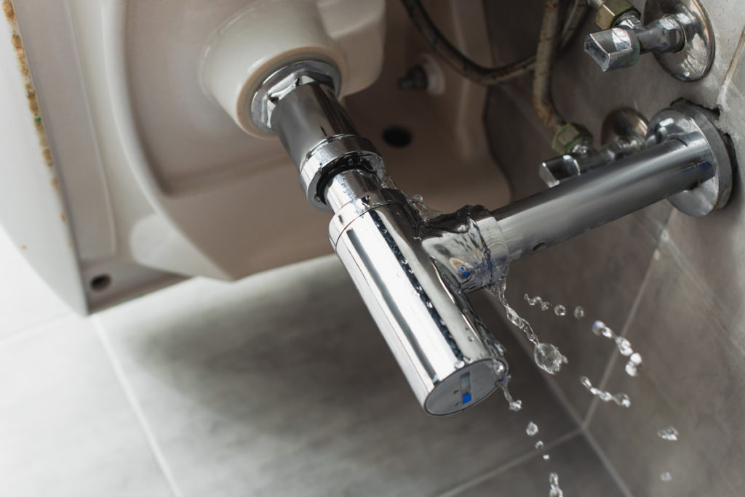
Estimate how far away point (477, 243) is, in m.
0.437
